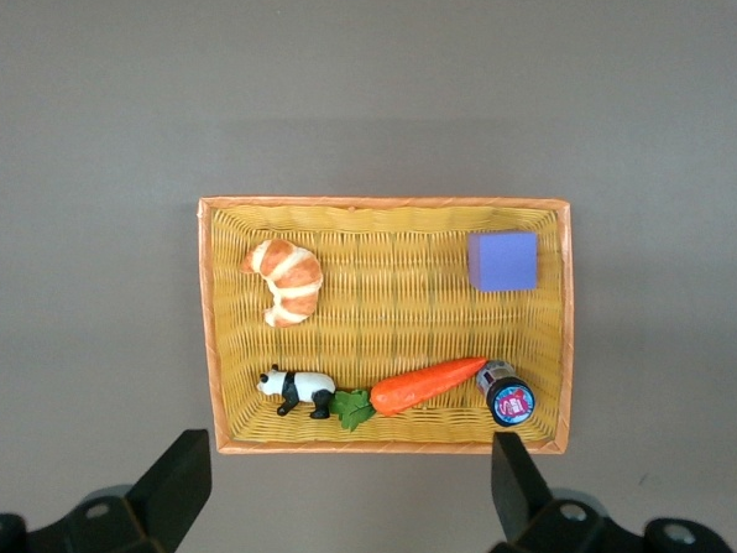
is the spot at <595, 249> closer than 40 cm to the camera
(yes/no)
no
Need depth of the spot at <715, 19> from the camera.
around 53.5 cm
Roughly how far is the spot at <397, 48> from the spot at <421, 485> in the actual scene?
around 52.8 cm
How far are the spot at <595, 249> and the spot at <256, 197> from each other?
around 39.7 cm
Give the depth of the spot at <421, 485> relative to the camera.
around 60.2 cm
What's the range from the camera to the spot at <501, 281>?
around 50.3 cm
